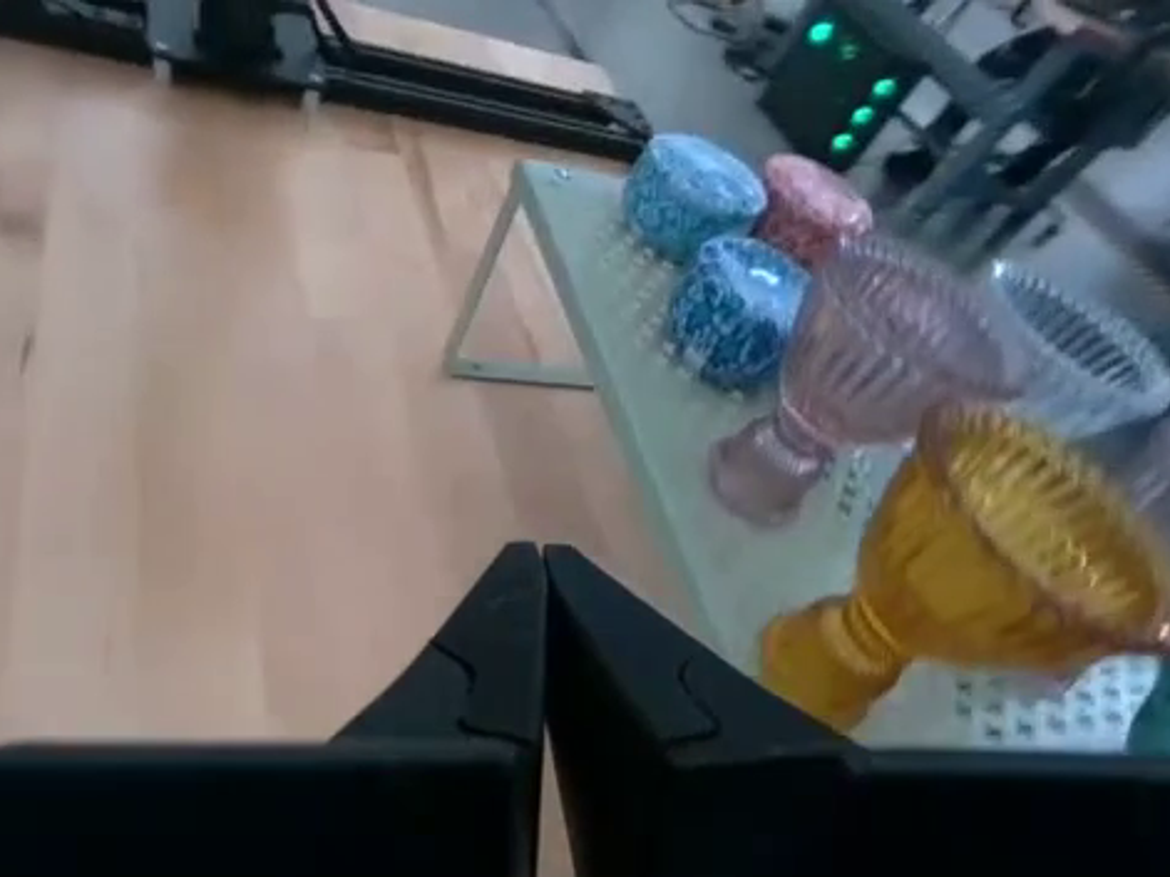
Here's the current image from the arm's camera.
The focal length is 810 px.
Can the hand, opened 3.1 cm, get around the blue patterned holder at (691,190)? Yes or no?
No.
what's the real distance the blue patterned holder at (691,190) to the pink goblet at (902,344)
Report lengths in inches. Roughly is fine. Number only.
6
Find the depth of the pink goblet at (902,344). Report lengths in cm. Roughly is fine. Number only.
23
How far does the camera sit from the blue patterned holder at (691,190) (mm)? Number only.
358
